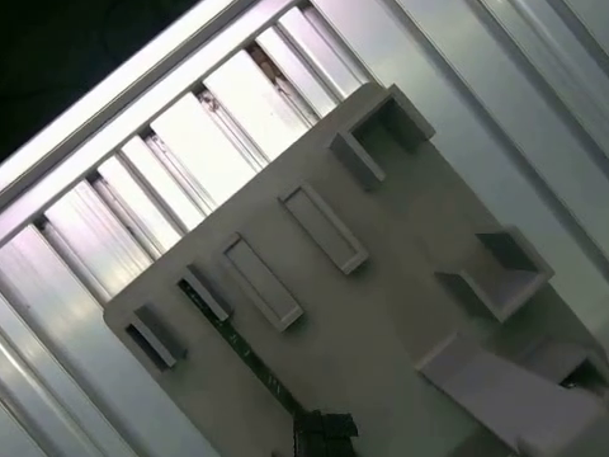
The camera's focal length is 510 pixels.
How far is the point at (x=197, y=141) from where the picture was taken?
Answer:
The camera is 291mm from the point at (x=197, y=141).
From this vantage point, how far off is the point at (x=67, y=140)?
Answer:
I'd estimate 287mm.
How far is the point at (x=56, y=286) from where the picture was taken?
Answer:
Maybe 285mm.
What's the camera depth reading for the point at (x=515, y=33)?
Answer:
Maybe 304mm.
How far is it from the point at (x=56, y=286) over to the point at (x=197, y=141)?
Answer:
About 117mm apart.
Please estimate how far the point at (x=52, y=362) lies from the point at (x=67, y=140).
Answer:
approx 129mm
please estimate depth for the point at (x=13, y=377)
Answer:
Close to 281mm.
